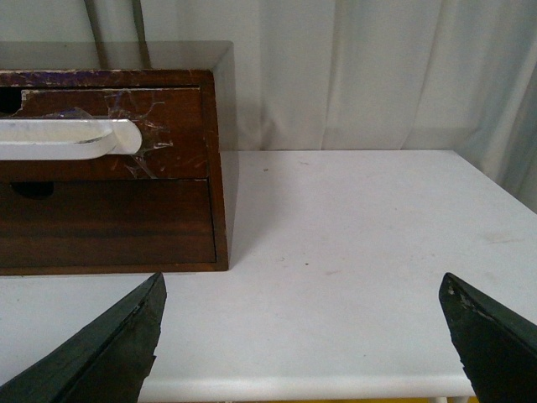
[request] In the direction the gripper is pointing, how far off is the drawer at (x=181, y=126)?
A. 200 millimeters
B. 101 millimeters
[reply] A
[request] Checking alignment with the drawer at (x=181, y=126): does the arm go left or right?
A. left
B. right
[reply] A
